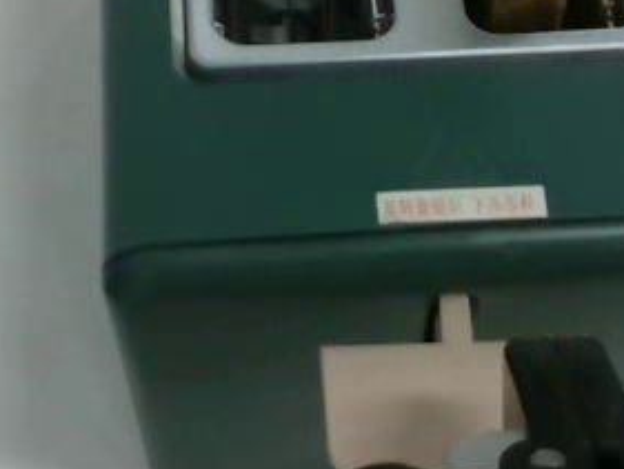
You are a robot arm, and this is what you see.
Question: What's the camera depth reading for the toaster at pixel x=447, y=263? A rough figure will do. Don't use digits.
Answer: Nine inches

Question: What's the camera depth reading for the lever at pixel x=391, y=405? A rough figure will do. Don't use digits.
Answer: Ten inches

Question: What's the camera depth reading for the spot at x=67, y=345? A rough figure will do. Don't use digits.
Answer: Sixteen inches

